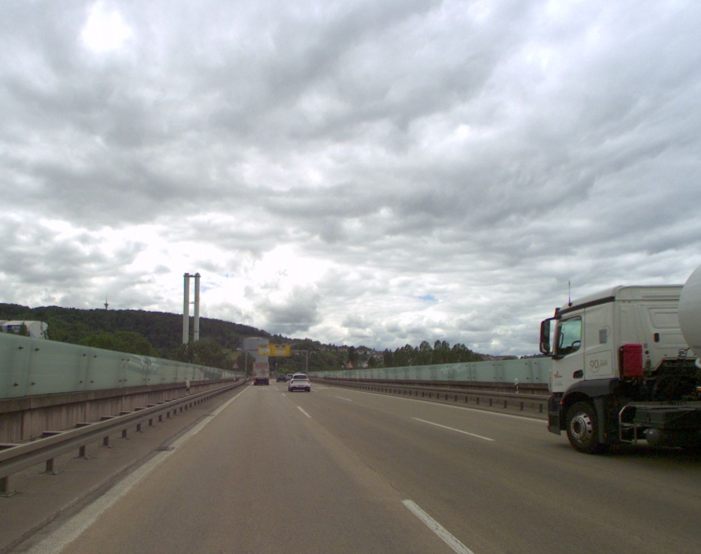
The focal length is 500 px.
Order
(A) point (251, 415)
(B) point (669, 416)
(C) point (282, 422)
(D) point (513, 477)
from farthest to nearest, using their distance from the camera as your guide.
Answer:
(A) point (251, 415), (C) point (282, 422), (B) point (669, 416), (D) point (513, 477)

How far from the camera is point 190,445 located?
1003 cm

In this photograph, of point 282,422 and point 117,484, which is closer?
point 117,484

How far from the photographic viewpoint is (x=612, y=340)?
31.7 feet

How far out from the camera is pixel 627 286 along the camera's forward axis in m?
9.56

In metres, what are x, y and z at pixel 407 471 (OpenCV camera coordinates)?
(0.88, 2.99, 7.69)

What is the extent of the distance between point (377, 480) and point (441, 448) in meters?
3.75

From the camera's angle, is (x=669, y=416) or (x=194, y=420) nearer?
(x=669, y=416)

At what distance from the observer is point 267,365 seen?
2925 inches

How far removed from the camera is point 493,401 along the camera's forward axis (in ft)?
81.8

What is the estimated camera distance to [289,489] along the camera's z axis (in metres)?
6.13

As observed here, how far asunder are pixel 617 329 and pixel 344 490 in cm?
594

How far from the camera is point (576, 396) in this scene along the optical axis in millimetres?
10721

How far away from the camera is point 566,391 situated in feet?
36.0

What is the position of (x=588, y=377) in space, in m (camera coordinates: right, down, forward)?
(4.38, 1.93, 10.21)

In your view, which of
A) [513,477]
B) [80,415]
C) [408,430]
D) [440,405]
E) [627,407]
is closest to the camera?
[513,477]

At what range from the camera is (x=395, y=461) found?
8.57 meters

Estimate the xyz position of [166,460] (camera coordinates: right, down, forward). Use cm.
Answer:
(-333, 322, 817)

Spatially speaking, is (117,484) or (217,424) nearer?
(117,484)

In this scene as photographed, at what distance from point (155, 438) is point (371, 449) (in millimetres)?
4993

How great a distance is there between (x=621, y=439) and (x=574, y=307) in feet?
9.39

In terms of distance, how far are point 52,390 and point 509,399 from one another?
1717 cm

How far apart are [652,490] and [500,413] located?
42.9 ft
